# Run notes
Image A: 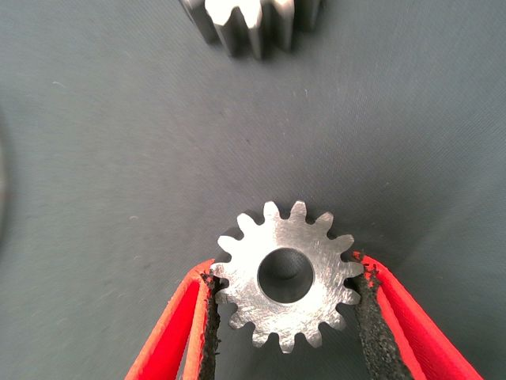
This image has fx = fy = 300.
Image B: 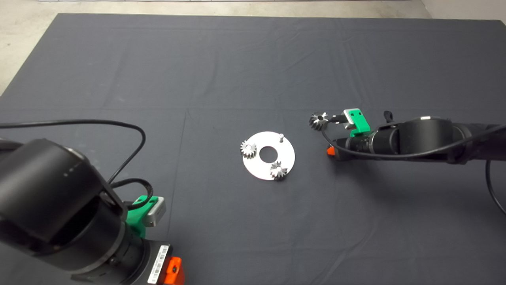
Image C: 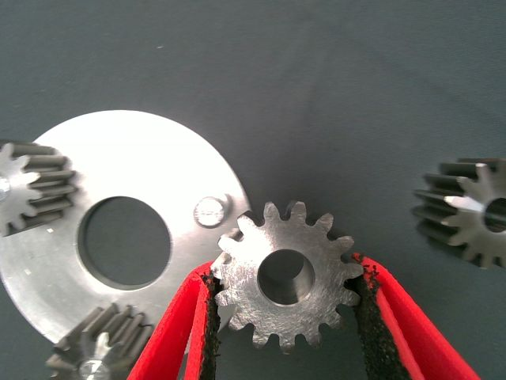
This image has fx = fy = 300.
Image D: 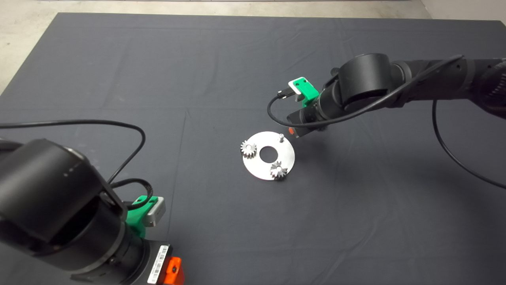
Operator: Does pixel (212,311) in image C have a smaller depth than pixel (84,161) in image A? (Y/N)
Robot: Y.
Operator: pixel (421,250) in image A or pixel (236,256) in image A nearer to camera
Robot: Pixel (236,256) in image A.
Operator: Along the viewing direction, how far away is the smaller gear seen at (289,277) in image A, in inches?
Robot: Roughly 3.8 inches.
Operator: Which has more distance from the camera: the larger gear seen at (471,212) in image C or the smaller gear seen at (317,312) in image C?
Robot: The larger gear.
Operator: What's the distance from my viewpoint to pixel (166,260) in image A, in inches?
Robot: Roughly 4.5 inches.
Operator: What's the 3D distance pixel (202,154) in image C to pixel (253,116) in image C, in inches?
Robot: Roughly 1.3 inches.
